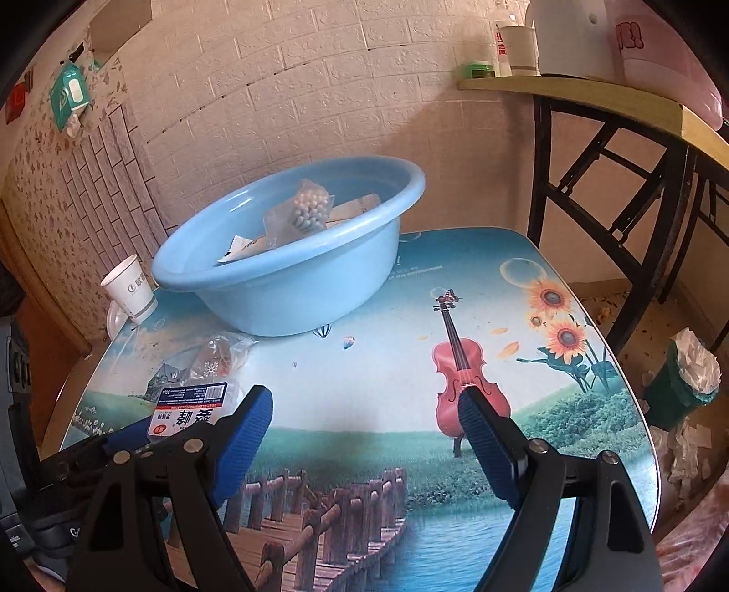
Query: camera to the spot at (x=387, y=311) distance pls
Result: 9 inches
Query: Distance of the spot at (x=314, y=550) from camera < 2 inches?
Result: No
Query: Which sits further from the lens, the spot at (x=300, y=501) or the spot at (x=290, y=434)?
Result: The spot at (x=290, y=434)
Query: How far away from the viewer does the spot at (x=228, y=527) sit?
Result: 5 inches
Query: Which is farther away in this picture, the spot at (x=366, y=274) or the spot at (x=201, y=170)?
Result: The spot at (x=201, y=170)
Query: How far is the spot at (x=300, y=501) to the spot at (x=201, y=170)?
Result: 33 inches
